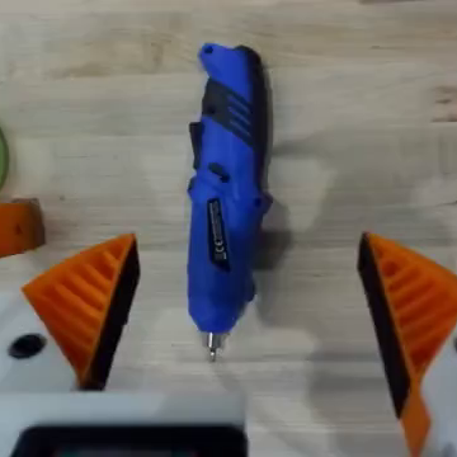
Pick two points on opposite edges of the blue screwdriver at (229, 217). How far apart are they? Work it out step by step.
Actual span: about 19.5 cm
Opposite edges: (229, 48), (229, 329)
Span in pixels = 329 - 48 = 281 px
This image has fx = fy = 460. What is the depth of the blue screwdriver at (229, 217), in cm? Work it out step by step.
Depth = focal length * actual span / span in pixels = 460 * 19.5 / 281 = 31.9 cm
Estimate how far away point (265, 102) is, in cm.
33.1
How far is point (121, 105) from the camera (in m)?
0.361
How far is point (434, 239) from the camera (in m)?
0.348
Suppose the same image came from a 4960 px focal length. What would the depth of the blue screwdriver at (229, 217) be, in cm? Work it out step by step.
Depth = focal length * actual span / span in pixels = 4960 * 19.5 / 281 = 344.2 cm
